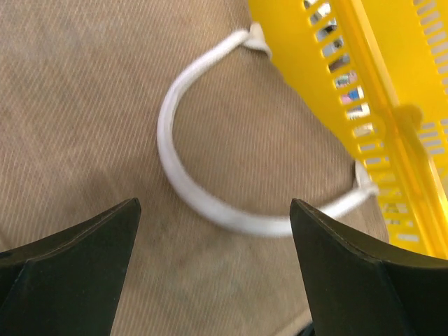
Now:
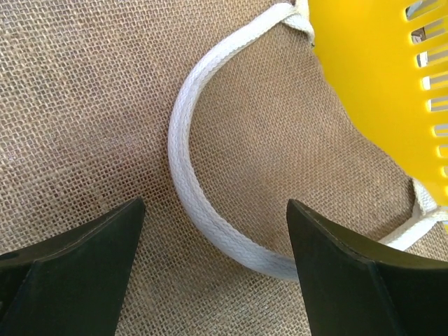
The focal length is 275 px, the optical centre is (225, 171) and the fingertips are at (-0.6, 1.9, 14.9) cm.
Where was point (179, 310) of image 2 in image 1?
[171, 263]
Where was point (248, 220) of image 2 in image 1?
[225, 192]
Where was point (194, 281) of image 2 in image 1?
[183, 241]
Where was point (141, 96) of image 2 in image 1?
[133, 103]
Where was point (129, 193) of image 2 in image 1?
[130, 177]
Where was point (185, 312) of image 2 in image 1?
[175, 265]
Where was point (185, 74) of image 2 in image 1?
[167, 87]
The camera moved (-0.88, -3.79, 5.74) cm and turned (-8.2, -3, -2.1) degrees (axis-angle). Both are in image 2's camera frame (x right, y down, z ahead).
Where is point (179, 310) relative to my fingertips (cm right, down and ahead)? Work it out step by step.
Match in image 1: (171, 263)
Lens distortion: small
Without the rotation = (171, 263) rotated by (8.2, 3, 2.1) degrees = (185, 219)
Parallax in y = 219 - 310 = -91 px
Pixels from centre = 219 - 171 = 48 px
Depth = (focal length × move down - pixels from centre × move ahead) / parallax = (275 × (-3.79) - 48 × 5.74) / (-91) = (-1042.25 - 275.52) / (-91) = -1317.77 / (-91) = 14.5 cm
Right of the camera = (x - centre x) × depth / focal length = (179 - 225) × 14.5 / 275 = -2.4 cm
Down from the camera = (y - centre y) × depth / focal length = (310 - 171) × 14.5 / 275 = 7.3 cm
From the fingertips = (right, down, depth) - fingertips = (-2.4, 7.3, 14.5) - (-0.6, 1.9, 14.9) = (-1.8, 5.4, -0.4) cm
If I closed now, would that point be between the fingertips? no
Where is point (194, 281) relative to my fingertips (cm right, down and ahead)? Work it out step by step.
Match in image 1: (183, 241)
Lens distortion: small
Without the rotation = (183, 241) rotated by (8.2, 3, 2.1) degrees = (197, 199)
Parallax in y = 199 - 281 = -82 px
Pixels from centre = 199 - 171 = 28 px
Depth = (focal length × move down - pixels from centre × move ahead) / parallax = (275 × (-3.79) - 28 × 5.74) / (-82) = (-1042.25 - 160.72) / (-82) = -1202.97 / (-82) = 14.7 cm
Right of the camera = (x - centre x) × depth / focal length = (194 - 225) × 14.7 / 275 = -1.7 cm
Down from the camera = (y - centre y) × depth / focal length = (281 - 171) × 14.7 / 275 = 5.9 cm
From the fingertips = (right, down, depth) - fingertips = (-1.7, 5.9, 14.7) - (-0.6, 1.9, 14.9) = (-1.1, 4.0, -0.2) cm
If I closed now, would that point be between the fingertips? no
